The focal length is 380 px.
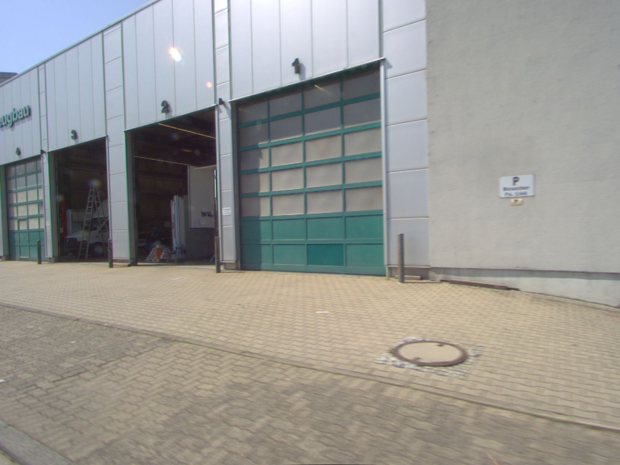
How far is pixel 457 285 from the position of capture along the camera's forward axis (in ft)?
24.2

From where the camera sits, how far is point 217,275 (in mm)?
10471

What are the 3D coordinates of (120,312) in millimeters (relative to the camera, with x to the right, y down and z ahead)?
(-3264, 1322, 6723)

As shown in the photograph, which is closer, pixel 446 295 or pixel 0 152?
pixel 446 295

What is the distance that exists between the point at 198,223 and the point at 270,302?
9.53m

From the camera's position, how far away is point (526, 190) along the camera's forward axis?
6902mm

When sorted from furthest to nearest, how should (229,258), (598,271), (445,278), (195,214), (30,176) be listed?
(30,176), (195,214), (229,258), (445,278), (598,271)

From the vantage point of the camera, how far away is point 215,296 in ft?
25.3

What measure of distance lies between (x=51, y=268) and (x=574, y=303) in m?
16.5

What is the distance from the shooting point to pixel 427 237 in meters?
7.97

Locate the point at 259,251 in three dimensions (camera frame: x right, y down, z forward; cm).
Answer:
(-143, 52, 1099)

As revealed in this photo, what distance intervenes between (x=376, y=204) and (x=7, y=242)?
20971mm

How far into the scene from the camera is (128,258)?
14316mm

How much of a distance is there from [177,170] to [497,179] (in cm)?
3393

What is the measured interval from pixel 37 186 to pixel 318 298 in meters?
18.0

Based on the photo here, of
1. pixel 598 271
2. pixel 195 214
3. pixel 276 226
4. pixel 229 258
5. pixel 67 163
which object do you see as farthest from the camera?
pixel 67 163

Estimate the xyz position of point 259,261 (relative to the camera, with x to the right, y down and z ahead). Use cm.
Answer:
(-143, 79, 1099)

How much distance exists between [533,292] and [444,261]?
1.70 metres

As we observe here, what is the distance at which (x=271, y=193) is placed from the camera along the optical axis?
421 inches

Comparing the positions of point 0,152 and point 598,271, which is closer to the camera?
point 598,271

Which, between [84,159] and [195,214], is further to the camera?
[84,159]

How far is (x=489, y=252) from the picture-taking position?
7.29 meters

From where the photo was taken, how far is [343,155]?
9366 mm
